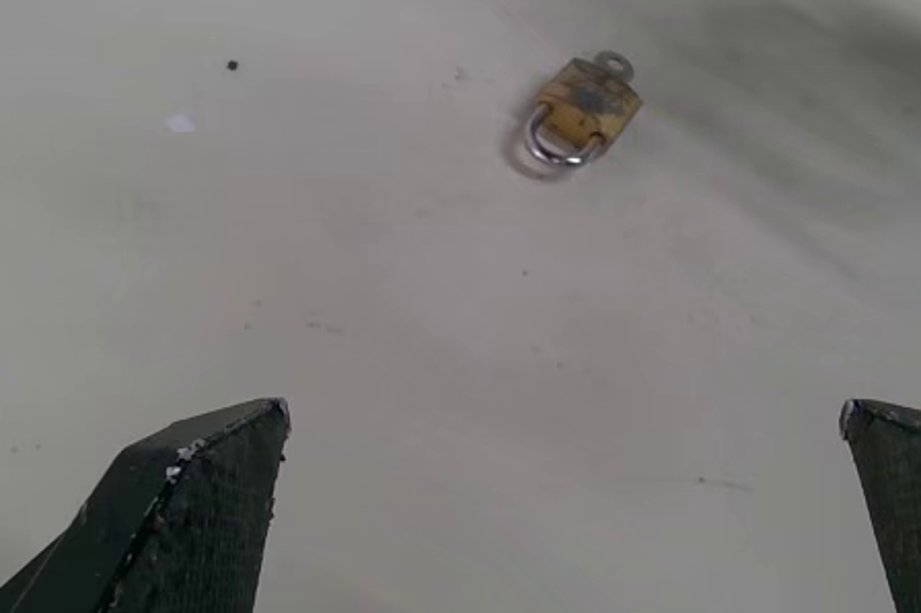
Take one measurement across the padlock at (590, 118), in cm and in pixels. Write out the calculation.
True size ~ 2.4 cm
Opposite edges: (550, 79), (613, 141)
Size in the image = sqrt((613 - 550)**2 + (141 - 79)**2) = 88 px
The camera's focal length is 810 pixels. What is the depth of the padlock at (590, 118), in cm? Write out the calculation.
Distance = focal length * true size / size in the image = 810 * 2.4 / 88 = 22.1 cm
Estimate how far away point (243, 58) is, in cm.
18.7
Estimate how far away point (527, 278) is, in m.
0.179
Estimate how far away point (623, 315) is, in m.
0.182
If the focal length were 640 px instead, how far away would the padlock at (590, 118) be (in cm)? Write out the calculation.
Distance = focal length * true size / size in the image = 640 * 2.4 / 88 = 17.5 cm
